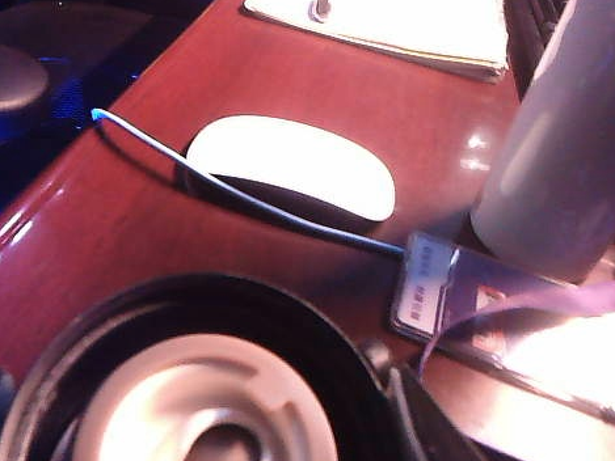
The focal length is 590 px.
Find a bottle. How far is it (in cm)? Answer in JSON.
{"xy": [584, 84], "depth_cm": 25.0}
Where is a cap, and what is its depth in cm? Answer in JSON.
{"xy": [198, 387], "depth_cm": 10.0}
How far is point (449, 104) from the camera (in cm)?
43.4
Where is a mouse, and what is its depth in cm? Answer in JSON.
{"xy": [290, 165], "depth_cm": 32.0}
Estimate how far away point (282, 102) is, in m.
0.398
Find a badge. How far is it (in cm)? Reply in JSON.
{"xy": [526, 328], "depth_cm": 26.3}
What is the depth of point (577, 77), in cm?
25.2
